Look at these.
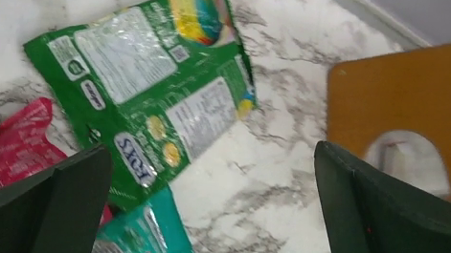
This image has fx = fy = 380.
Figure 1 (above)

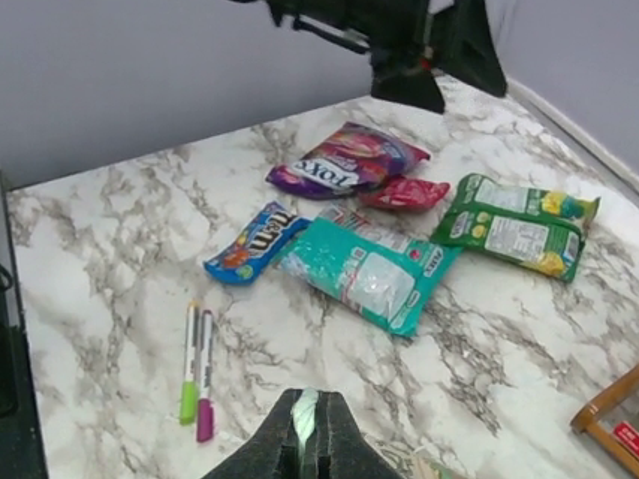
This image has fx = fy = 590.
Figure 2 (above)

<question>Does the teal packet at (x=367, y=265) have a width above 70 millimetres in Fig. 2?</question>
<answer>Yes</answer>
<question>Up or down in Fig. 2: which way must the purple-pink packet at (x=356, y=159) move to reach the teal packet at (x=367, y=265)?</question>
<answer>down</answer>
